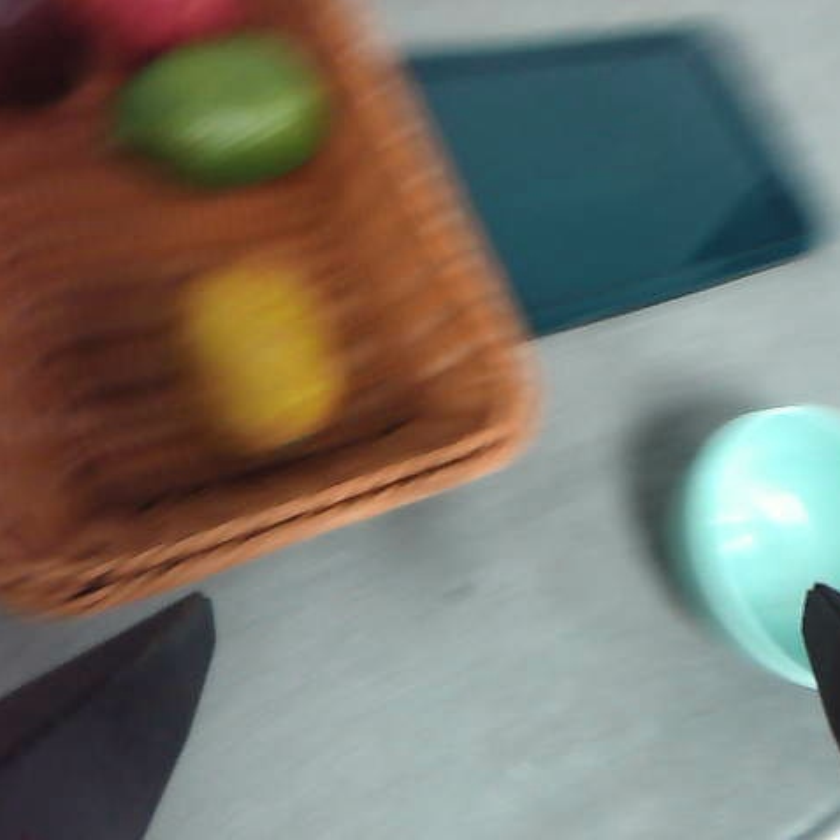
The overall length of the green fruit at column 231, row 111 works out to 0.081 metres.
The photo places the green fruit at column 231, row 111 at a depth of 0.304 metres.
